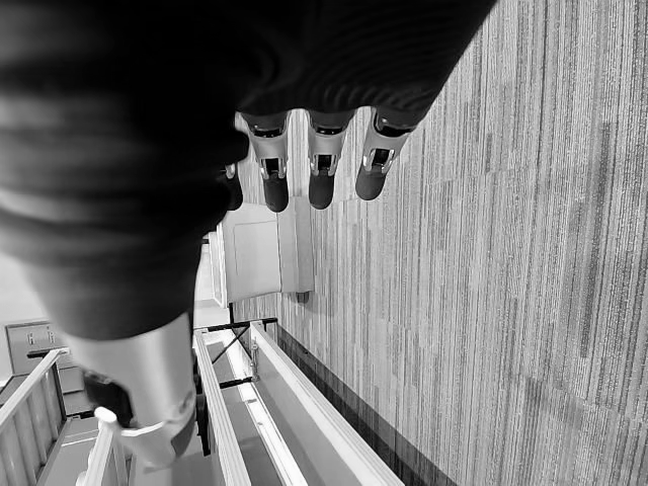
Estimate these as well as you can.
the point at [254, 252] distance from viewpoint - 124.2 cm.
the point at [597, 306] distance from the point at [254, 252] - 100.1 cm.
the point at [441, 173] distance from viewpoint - 72.7 cm.
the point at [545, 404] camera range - 57.6 cm.
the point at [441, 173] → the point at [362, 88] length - 73.2 cm.
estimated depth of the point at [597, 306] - 49.0 cm.
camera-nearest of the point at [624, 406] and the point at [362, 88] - The point at [362, 88].
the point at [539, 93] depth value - 53.0 cm.
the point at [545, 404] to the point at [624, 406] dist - 12.4 cm.
